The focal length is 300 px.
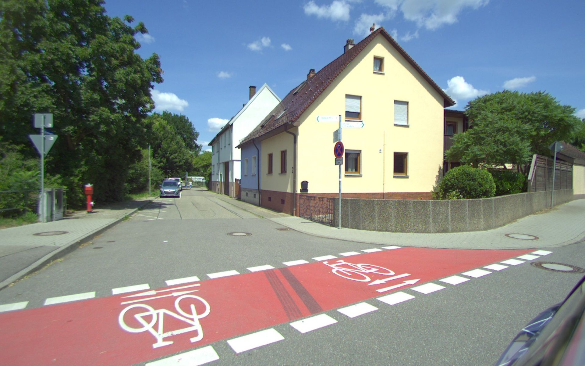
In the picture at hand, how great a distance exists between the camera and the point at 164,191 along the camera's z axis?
27.7m

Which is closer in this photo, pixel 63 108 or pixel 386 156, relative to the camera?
pixel 63 108

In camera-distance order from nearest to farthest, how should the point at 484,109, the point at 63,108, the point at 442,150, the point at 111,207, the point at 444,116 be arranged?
the point at 63,108 → the point at 484,109 → the point at 111,207 → the point at 442,150 → the point at 444,116

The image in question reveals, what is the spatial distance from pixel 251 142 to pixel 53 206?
1333 cm

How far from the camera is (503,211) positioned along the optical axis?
9439 mm

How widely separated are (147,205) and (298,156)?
36.7 ft

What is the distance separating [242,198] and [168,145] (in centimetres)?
3007

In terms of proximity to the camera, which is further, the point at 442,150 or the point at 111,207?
the point at 442,150

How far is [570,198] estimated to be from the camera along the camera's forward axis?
1752 centimetres

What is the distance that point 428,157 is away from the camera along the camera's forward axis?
16952 mm

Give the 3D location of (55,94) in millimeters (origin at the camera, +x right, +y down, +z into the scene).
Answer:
(-10267, -3614, 13348)

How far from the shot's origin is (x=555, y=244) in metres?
7.19

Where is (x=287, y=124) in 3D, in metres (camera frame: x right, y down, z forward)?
(-0.05, -2.50, 14.24)

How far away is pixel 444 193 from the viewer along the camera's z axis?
39.8 ft

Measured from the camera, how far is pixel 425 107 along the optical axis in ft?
55.4

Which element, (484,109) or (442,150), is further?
(442,150)

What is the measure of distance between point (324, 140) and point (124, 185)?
15.2 meters

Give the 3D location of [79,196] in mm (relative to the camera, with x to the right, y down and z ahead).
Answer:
(-9936, 782, 14377)

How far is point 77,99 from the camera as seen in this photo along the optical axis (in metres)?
13.0

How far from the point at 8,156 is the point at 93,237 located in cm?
595

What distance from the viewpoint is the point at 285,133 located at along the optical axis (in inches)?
624

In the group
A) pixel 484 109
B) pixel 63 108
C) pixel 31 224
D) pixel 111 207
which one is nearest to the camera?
pixel 31 224

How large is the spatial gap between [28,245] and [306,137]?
10763 millimetres
